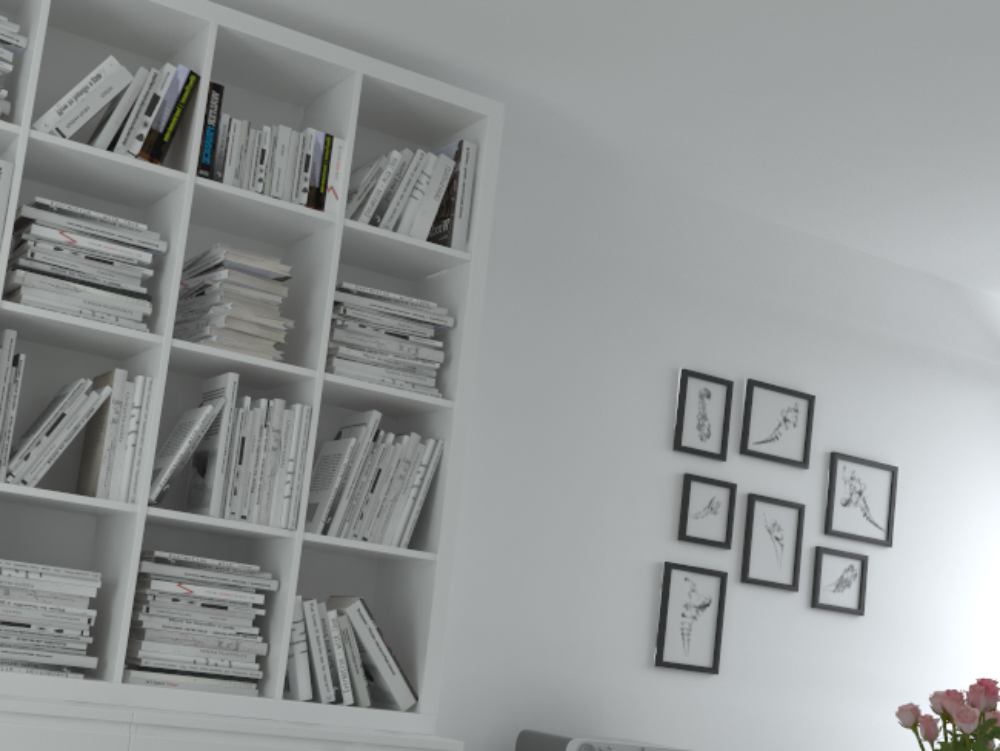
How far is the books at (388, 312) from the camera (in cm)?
342.3
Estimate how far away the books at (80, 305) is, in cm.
305.3
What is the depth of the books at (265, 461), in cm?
320.4
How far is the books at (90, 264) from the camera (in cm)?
307.1
